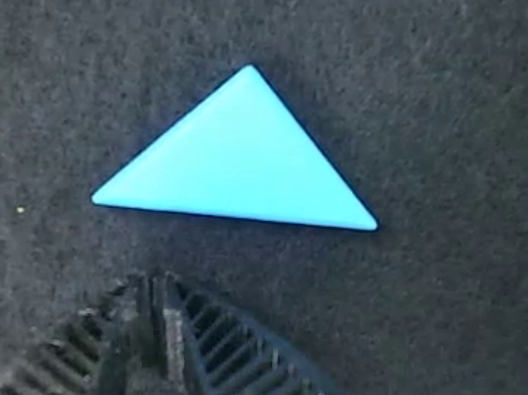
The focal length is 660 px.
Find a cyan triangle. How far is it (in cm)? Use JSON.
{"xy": [242, 166], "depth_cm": 10.8}
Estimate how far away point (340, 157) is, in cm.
11.7
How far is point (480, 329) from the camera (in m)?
0.12
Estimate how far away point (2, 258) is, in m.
0.12
